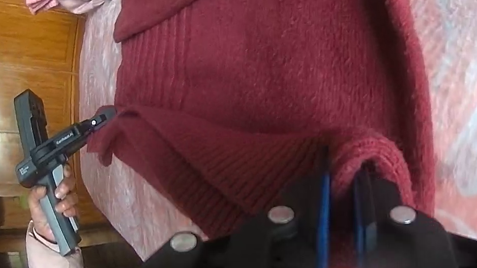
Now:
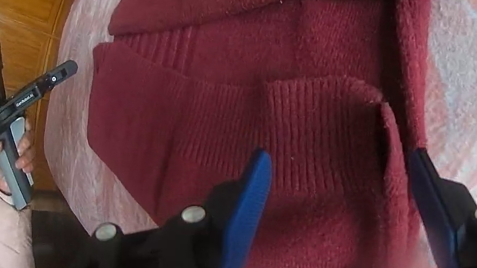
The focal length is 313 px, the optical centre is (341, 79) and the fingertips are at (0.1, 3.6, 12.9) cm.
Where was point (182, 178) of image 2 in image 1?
[199, 153]
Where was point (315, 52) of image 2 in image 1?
out of view
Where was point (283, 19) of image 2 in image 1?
out of view
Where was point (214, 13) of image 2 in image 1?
out of view
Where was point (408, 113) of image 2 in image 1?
[390, 13]
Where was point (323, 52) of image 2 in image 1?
out of view
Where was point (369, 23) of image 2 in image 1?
out of view
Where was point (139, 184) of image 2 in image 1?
[162, 177]
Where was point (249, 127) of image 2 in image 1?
[249, 81]
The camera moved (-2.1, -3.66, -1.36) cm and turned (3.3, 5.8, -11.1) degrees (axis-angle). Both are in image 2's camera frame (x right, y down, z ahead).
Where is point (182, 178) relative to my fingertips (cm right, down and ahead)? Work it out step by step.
Match in image 1: (199, 153)
Lens distortion: too large to triangulate
Estimated depth ≈ 23.8 cm
Right of the camera ≈ -13.8 cm
Down from the camera ≈ 8.6 cm
From the fingertips = (right, down, depth) − fingertips = (-13.8, 8.6, 23.8) − (0.1, 3.6, 12.9) = (-13.9, 5.0, 10.9) cm
Would closing now pinch that exact spot? no
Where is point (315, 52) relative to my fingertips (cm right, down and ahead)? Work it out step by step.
Match in image 1: out of view, so can't triangulate
Estimated depth ≈ 21.0 cm
Right of the camera = (x − centre x) × depth ÷ focal length = (315 − 341) × 21.0 ÷ 313 = -1.7 cm
Down from the camera = (y − centre y) × depth ÷ focal length = (52 − 79) × 21.0 ÷ 313 = -1.8 cm
From the fingertips = (right, down, depth) − fingertips = (-1.7, -1.8, 21.0) − (0.1, 3.6, 12.9) = (-1.8, -5.4, 8.1) cm
Would closing now pinch that exact spot? no
